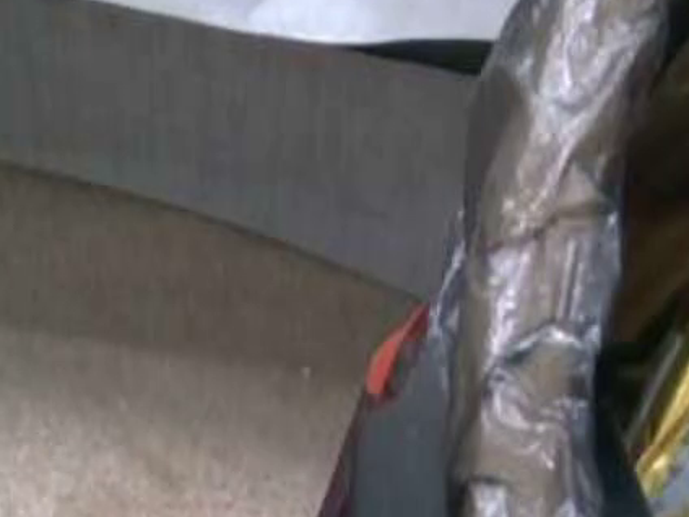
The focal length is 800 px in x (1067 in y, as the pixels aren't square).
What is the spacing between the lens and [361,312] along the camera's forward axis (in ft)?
1.972

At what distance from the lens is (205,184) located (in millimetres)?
606

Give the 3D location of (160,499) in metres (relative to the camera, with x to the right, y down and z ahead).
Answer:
(-0.114, 0.113, 0.492)

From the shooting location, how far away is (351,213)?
0.581 m

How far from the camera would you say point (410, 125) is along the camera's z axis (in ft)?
1.728

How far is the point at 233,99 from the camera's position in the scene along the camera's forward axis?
1.823 feet

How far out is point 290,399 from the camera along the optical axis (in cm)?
54.8

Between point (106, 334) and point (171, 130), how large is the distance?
0.384ft

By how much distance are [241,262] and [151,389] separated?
0.111 m

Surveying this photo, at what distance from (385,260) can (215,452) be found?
17.0cm

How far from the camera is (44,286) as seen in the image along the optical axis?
0.573m

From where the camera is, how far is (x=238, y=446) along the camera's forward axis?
20.55 inches

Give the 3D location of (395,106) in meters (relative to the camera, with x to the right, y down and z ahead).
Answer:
(0.034, -0.073, 0.523)

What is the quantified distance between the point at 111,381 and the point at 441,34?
0.300 metres

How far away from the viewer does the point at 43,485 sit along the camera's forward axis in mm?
486

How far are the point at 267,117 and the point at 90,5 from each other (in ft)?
0.406

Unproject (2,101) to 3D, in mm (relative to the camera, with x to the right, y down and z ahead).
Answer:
(-243, -82, 593)

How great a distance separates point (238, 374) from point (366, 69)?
0.179m
